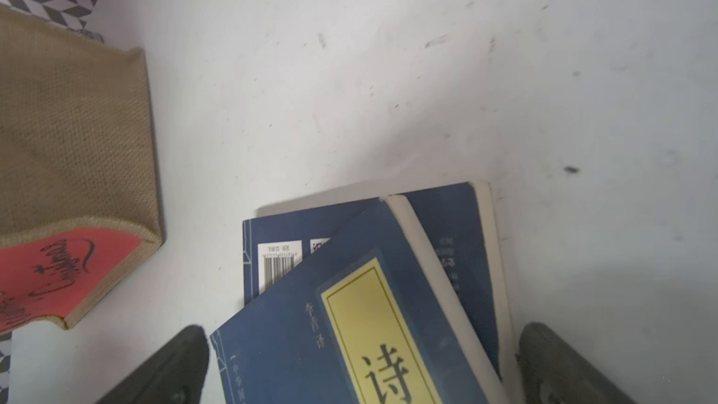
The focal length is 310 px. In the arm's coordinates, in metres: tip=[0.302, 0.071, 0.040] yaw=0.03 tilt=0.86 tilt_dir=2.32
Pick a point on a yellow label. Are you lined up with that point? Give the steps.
Yellow label: at (400, 402)
Where the gripper would land if lowered straight down: (360, 327)
Gap right in the image ≈ 0.014 m
Gap up in the image ≈ -0.016 m
Image right, in the arm's axes = (cos(yaw), sin(yaw)) = (cos(0.03), sin(0.03)) = (1.000, 0.030)
Image up, in the arm's axes = (-sin(yaw), cos(yaw)) = (-0.030, 1.000)
Move = gap right · image right + gap up · image up = 0.014 · (1.000, 0.030) + (-0.016) · (-0.030, 1.000) = (0.014, -0.016) m
New position = tip + move = (0.302, 0.071) + (0.014, -0.016) = (0.316, 0.055) m
Distance to move = √(0.014² + (-0.016)²) = 0.021 m
Lined up (within 0.02 m)? 0.021 ≥ 0.02, so no
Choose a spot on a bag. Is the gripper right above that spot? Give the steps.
Bag: at (16, 197)
Where the gripper would land if lowered straight down: (360, 327)
Gap right in the image ≈ -0.204 m
Gap up in the image ≈ 0.040 m
Image right, in the arm's axes = (cos(yaw), sin(yaw)) = (cos(0.03), sin(0.03)) = (1.000, 0.030)
Image up, in the arm's axes = (-sin(yaw), cos(yaw)) = (-0.030, 1.000)
Move = gap right · image right + gap up · image up = -0.204 · (1.000, 0.030) + 0.040 · (-0.030, 1.000) = (-0.205, 0.034) m
New position = tip + move = (0.302, 0.071) + (-0.205, 0.034) = (0.097, 0.105) m
Distance to move = √((-0.205)² + 0.034²) = 0.208 m
Lined up (within 0.02 m)? 0.208 ≥ 0.02, so no
